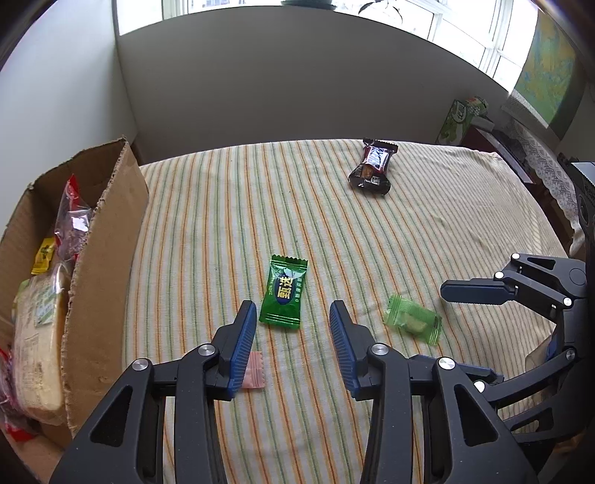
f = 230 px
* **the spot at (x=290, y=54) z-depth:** 44.0 centimeters
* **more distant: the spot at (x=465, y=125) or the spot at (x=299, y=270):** the spot at (x=465, y=125)
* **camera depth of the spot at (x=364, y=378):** 6.4 centimeters
